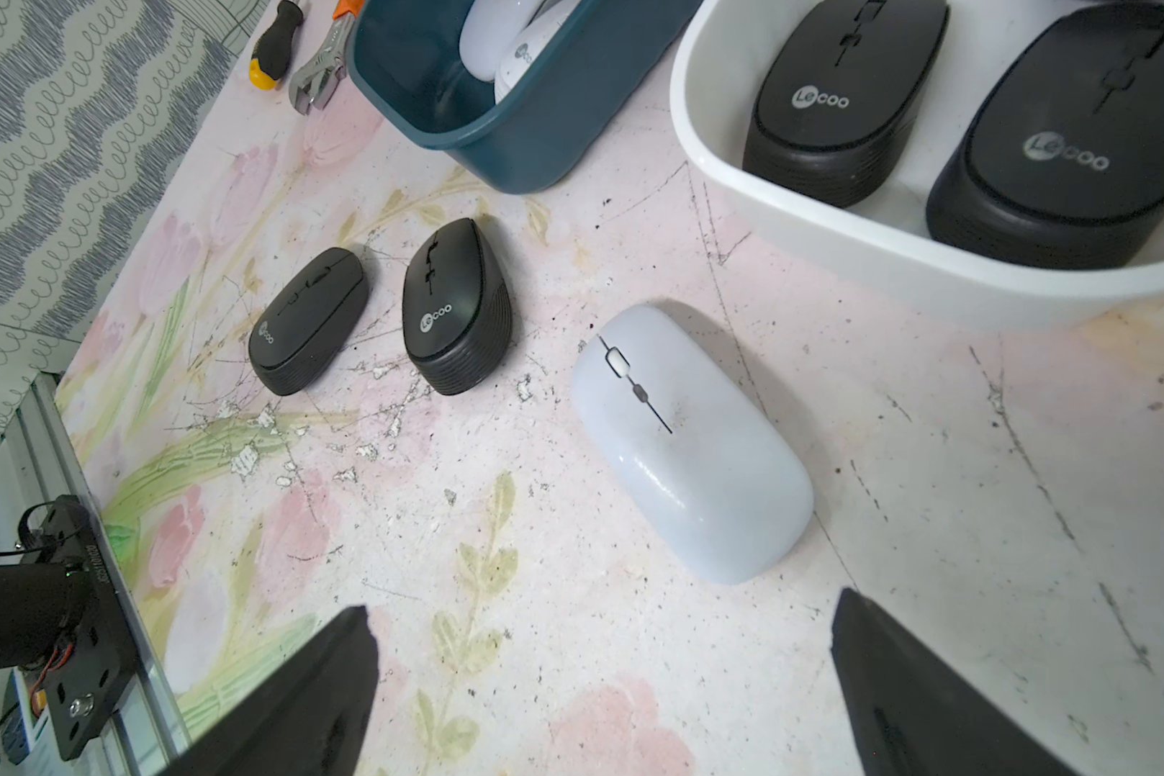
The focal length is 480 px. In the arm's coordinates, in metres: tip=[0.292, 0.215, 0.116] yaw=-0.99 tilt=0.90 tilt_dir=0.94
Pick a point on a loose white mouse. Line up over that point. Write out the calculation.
Loose white mouse: pixel (695, 447)
Spot straight below the gripper: (711, 590)
Error right in the image ≈ 0.003 m
Error up in the image ≈ 0.047 m
Image right, in the arm's axes = (cos(yaw), sin(yaw)) = (cos(-0.99), sin(-0.99)) = (0.549, -0.836)
Image up, in the arm's axes = (-sin(yaw), cos(yaw)) = (0.836, 0.549)
Move = error right · image right + error up · image up = 0.003 · (0.549, -0.836) + 0.047 · (0.836, 0.549) = (0.041, 0.023) m
Target = tip + move = (0.292, 0.215) + (0.041, 0.023) = (0.333, 0.238) m
Length of the move = √(0.041² + 0.023²) = 0.047 m
Already lined up (within 0.02 m)? 0.047 ≥ 0.02, so no
